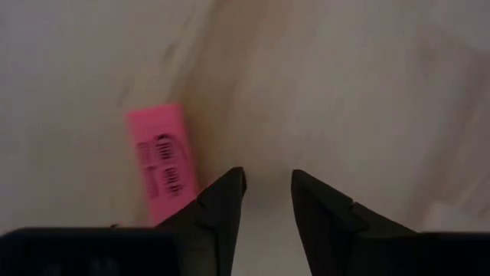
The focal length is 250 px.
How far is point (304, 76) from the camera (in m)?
0.10
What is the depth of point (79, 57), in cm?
8.5
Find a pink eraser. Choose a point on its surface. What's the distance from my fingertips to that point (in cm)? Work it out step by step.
Where the fingertips would meet: at (269, 183), depth ~ 11.0 cm
Pink eraser: at (159, 162), depth ~ 9.0 cm
Forward = object depth - fingertip depth = 9.0 - 11.0 = -2.0 cm
Right of the fingertips ~ -4.2 cm
Down from the fingertips ~ -1.1 cm
Straight-line distance = sqrt(forward**2 + right**2 + down**2) = sqrt((-2.0)**2 + (-4.2)**2 + (-1.1)**2) = 4.8 cm
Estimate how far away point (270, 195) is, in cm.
9.6
